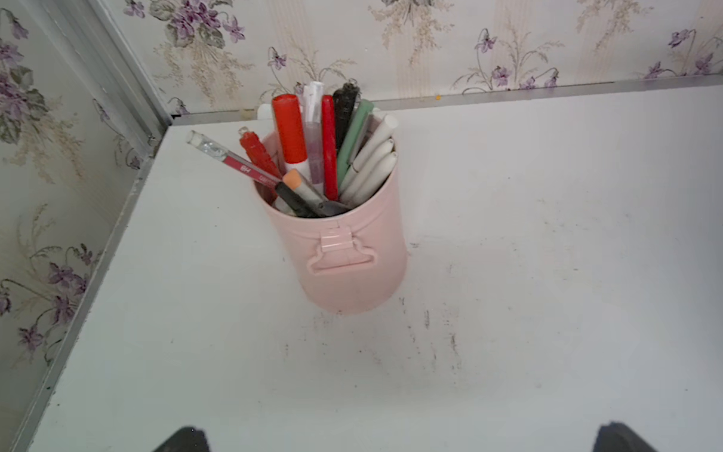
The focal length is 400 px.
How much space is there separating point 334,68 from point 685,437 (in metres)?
0.444

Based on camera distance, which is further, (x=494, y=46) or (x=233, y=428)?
(x=494, y=46)

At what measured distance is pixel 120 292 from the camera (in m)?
0.362

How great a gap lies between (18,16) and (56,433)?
0.327m

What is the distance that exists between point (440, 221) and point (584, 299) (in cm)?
12.7

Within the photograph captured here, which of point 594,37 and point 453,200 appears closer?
point 453,200

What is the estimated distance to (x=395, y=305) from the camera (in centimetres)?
30.9

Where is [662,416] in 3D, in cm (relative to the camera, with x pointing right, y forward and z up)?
(18.8, 23.3, -11.1)

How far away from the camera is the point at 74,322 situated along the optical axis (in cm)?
40.6

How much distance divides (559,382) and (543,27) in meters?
0.346

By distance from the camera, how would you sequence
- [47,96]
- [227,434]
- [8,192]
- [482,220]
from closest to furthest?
[227,434]
[482,220]
[8,192]
[47,96]

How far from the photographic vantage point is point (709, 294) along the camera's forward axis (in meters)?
0.267

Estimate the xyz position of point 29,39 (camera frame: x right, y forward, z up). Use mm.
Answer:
(-296, 394, 159)

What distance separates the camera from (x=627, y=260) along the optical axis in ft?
0.966

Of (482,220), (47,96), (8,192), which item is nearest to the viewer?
(482,220)

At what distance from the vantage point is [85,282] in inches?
17.23

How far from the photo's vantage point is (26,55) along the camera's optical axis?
0.390 m

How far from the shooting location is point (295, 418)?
27.8cm

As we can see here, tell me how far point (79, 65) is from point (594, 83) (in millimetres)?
567

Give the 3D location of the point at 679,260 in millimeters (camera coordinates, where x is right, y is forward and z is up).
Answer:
(246, 285, -25)

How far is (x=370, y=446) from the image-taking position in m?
0.258

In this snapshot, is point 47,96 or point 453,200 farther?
point 47,96

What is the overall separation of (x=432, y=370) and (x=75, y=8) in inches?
17.88
